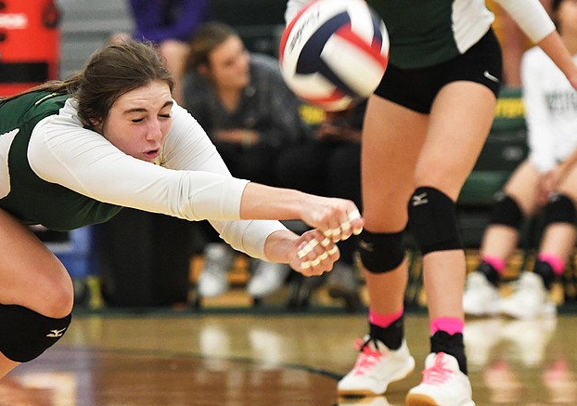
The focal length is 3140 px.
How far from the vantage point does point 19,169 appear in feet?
22.0

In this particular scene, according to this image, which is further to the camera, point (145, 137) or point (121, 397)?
point (121, 397)

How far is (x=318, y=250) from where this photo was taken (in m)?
5.87

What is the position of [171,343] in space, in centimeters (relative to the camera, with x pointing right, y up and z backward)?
(-47, -57, -1270)

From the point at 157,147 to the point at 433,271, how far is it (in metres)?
2.39

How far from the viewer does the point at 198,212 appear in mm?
6062

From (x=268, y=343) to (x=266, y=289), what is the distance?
344 centimetres

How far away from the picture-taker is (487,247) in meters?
14.7

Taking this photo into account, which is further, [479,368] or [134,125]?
[479,368]

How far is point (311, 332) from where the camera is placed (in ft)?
43.8

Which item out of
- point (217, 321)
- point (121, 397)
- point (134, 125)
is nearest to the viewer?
point (134, 125)

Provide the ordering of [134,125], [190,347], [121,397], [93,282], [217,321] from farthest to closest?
[93,282]
[217,321]
[190,347]
[121,397]
[134,125]

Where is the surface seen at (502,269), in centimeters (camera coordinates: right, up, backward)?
(100, -31, -1466)

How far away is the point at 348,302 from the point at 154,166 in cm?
900

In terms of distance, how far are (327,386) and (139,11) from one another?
7764 millimetres

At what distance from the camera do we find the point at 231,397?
9.36m

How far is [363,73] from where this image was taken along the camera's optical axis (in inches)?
281

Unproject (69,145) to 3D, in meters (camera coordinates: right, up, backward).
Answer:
(-0.44, 0.12, -6.31)

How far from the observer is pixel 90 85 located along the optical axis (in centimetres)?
655

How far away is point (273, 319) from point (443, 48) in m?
5.72

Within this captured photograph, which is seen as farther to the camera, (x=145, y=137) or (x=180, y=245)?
(x=180, y=245)

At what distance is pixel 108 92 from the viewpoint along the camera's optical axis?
6500mm

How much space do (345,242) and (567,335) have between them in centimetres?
266
